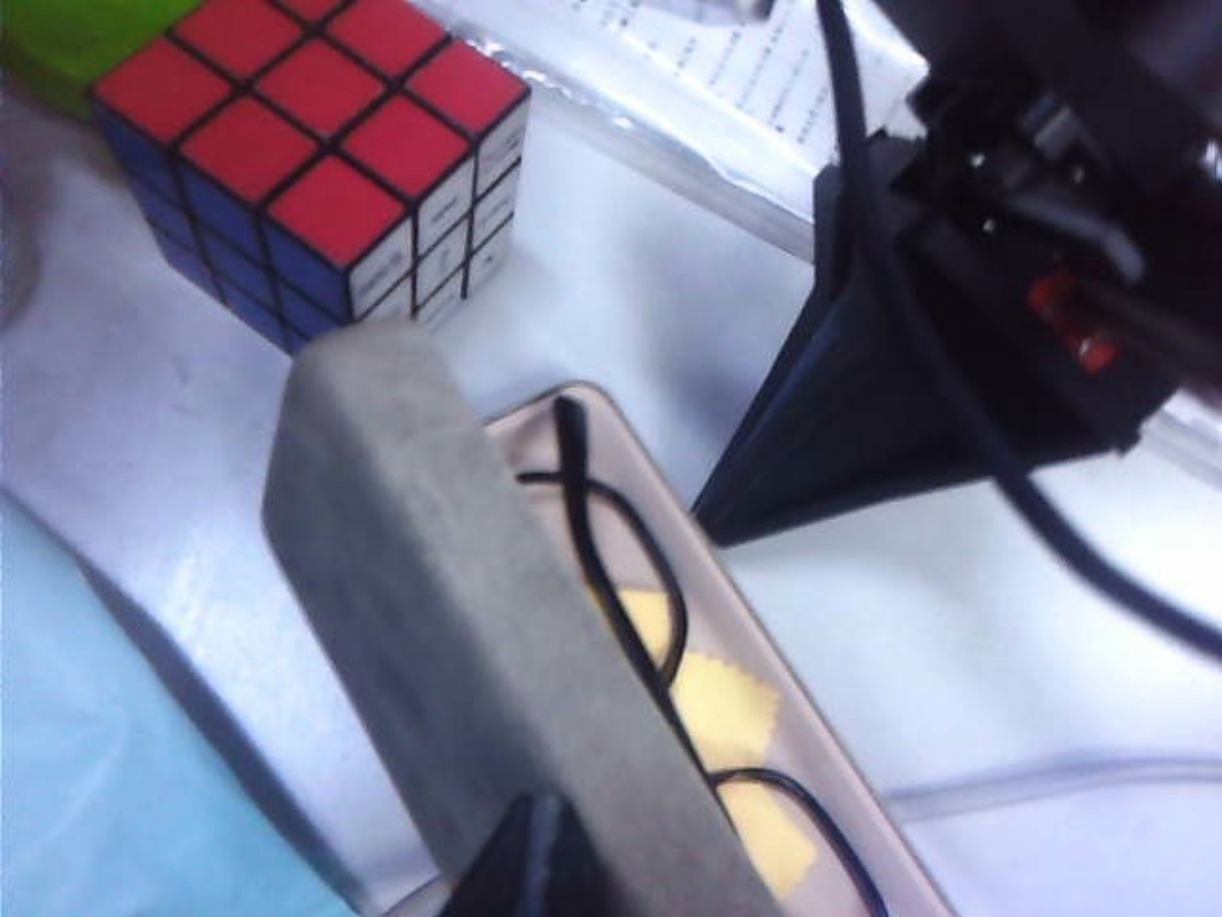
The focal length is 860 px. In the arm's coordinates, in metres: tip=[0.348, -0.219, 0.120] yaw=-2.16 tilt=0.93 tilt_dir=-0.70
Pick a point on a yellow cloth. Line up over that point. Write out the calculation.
Yellow cloth: pixel (716, 713)
Going straight down, the gripper lands at: (542, 808)
Offset right in the image: about 0.043 m
Offset up in the image: about 0.023 m
Image right, in the arm's axes = (cos(yaw), sin(yaw)) = (cos(-2.16), sin(-2.16)) = (-0.556, -0.831)
Image up, in the arm's axes = (-sin(yaw), cos(yaw)) = (0.831, -0.556)
Move = offset right * image right + offset up * image up = 0.043 * (-0.556, -0.831) + 0.023 * (0.831, -0.556) = (-0.005, -0.049) m
Target = tip + move = (0.348, -0.219) + (-0.005, -0.049) = (0.343, -0.268) m
Length of the move = sqrt((-0.005)^2 + (-0.049)^2) = 0.049 m
Lined up before moving (within 0.02 m)? 0.049 >= 0.02, so no
